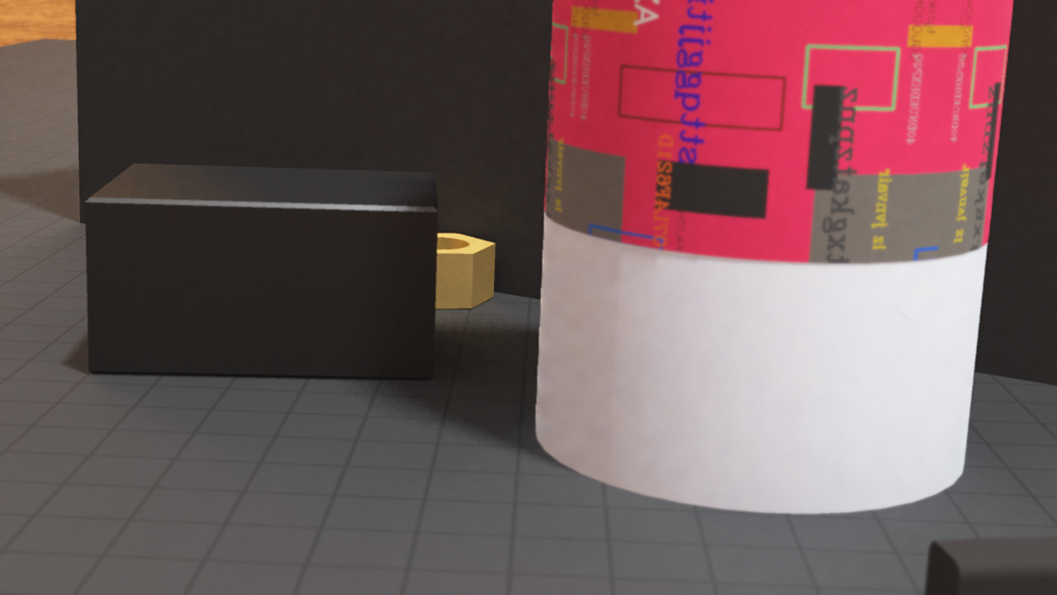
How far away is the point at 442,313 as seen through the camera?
37.0 cm

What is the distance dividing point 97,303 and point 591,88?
0.113 m

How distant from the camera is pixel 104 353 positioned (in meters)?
0.306

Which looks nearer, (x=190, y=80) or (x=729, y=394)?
(x=729, y=394)

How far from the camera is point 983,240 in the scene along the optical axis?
257mm

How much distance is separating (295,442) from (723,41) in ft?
0.331

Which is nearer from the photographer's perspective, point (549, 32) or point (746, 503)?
point (746, 503)

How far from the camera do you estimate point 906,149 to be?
9.33 inches

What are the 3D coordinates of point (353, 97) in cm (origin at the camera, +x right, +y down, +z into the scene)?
(-4.5, -5.2, 40.7)

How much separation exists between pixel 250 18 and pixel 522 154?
9.0cm

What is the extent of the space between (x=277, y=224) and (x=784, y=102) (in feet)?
0.368

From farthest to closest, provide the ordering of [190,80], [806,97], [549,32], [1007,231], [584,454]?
[190,80] > [549,32] > [1007,231] > [584,454] > [806,97]

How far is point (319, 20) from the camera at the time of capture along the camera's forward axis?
0.408 meters

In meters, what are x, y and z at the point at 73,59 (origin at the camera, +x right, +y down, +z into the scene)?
(-0.299, -0.156, 1.032)

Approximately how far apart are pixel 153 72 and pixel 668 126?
0.240 meters

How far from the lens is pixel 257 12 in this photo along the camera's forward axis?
41.8 cm

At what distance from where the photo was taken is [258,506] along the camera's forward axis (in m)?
0.240

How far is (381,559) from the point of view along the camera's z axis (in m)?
0.222

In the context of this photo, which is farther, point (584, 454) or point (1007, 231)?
point (1007, 231)

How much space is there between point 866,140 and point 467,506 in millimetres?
82

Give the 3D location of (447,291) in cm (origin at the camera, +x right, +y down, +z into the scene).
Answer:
(-1.9, -0.1, 37.3)

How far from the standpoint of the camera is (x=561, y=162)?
0.260m

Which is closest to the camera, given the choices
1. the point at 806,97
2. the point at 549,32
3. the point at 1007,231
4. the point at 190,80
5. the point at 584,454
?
the point at 806,97
